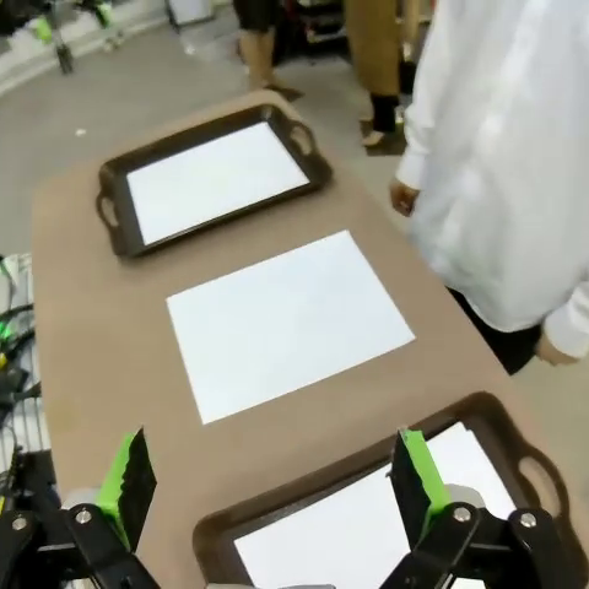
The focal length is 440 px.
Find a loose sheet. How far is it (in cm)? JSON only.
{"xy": [290, 323], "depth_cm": 60.0}
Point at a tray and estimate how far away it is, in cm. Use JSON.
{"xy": [279, 508], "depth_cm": 46.5}
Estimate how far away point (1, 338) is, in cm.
81.4
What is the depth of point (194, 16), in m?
3.43
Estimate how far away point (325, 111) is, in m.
2.29
